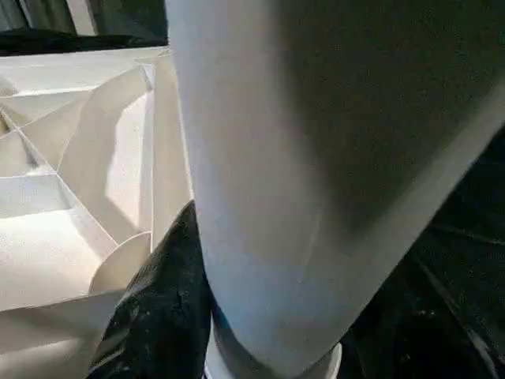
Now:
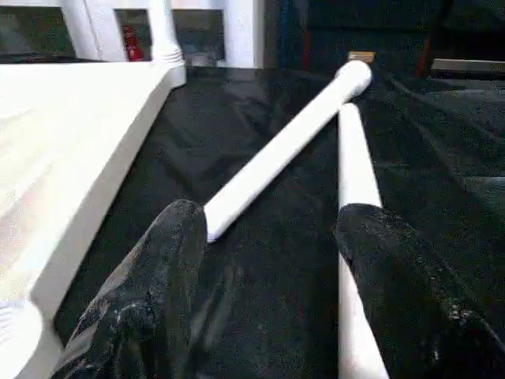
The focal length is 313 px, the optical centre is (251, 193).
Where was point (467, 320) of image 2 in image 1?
on the gripper
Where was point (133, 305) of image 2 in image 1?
on the gripper
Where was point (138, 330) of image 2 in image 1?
on the gripper
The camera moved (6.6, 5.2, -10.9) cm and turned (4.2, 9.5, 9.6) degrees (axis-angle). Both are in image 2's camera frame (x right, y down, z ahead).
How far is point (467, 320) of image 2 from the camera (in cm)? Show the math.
Same point in image 1: it moves with the camera, so can't triangulate
Depth ≈ 5.7 cm
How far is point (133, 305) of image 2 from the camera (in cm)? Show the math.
Same point in image 1: it moves with the camera, so can't triangulate
Depth ≈ 5.8 cm
